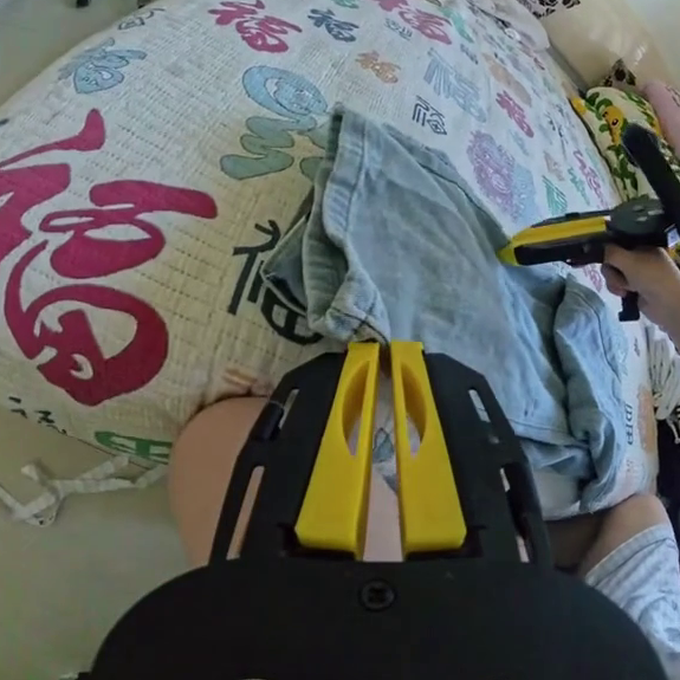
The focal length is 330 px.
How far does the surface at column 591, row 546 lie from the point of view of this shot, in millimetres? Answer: It's about 502 millimetres away.
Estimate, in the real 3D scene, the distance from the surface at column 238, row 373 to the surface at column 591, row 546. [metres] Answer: 0.79 metres or so.
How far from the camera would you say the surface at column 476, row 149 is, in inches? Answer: Roughly 19 inches from the viewpoint.
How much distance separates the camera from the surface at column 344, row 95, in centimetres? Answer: Maybe 37 centimetres.
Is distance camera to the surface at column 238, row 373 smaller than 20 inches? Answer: yes
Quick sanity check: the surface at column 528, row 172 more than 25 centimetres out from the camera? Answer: yes
